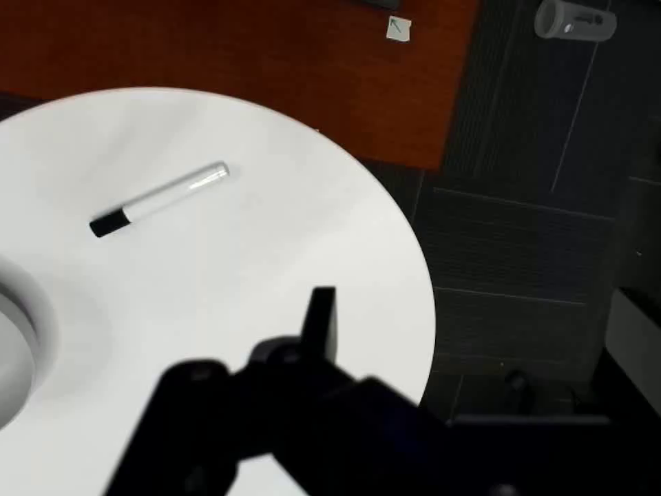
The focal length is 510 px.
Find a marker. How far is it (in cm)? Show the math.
Position in the image: (184, 187)
Edges: (92, 231), (227, 166)
Size in the image = sqrt((227 - 92)^2 + (231 - 166)^2) = 150 px
True size: about 14.1 cm
Depth = focal length * true size / size in the image = 510 * 14.1 / 150 = 47.9 cm
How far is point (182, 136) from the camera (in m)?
0.499
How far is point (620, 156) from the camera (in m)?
1.547
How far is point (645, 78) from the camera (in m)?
1.488
